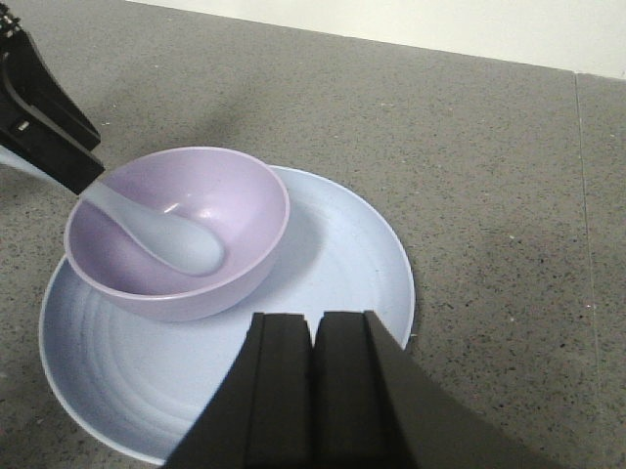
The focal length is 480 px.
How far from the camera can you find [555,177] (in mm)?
420

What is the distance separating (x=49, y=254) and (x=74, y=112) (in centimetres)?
11.3

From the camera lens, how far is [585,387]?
285 millimetres

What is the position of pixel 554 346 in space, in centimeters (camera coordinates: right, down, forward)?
(14.8, 7.9, 30.3)

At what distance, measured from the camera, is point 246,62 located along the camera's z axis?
1.853 ft

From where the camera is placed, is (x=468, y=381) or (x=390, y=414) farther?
(x=468, y=381)

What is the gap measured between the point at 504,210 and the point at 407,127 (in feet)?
0.434

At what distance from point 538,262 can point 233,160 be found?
0.230 meters

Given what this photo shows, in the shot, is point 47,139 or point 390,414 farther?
point 47,139

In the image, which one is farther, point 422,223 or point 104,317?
point 422,223

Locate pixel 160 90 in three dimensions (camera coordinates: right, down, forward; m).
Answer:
(-0.163, -0.138, 0.518)

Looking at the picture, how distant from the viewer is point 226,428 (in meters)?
0.072

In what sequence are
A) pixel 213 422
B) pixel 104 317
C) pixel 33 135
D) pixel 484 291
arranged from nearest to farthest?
pixel 213 422
pixel 33 135
pixel 104 317
pixel 484 291

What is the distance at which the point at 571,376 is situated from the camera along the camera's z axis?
0.289 metres

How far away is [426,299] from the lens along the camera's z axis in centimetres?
32.6

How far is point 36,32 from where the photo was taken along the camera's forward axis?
609 mm

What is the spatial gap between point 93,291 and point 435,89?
39.3 centimetres

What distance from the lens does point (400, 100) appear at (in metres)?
0.508

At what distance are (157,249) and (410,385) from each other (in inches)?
10.35

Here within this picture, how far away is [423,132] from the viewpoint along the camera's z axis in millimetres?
466

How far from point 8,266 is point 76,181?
0.120 metres

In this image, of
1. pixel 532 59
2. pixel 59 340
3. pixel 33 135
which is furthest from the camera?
pixel 532 59

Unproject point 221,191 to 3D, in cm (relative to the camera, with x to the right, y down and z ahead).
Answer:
(-6.8, -2.0, 35.4)
